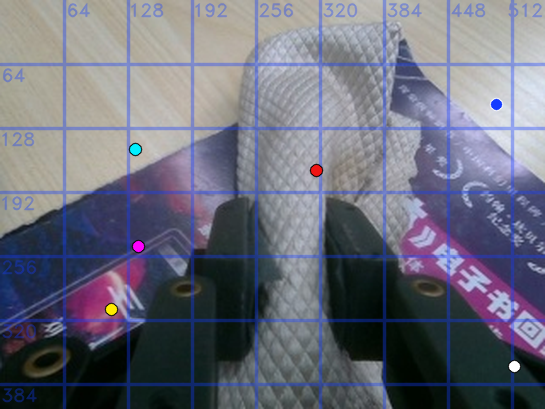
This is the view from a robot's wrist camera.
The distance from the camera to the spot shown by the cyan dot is thirteen centimetres.
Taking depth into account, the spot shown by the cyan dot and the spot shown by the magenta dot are four centimetres apart.
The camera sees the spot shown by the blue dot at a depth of eighteen centimetres.
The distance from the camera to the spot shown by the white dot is five centimetres.
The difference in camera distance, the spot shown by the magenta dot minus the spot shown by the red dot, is two centimetres.
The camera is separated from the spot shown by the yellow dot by ten centimetres.
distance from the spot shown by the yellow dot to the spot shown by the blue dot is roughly nineteen centimetres
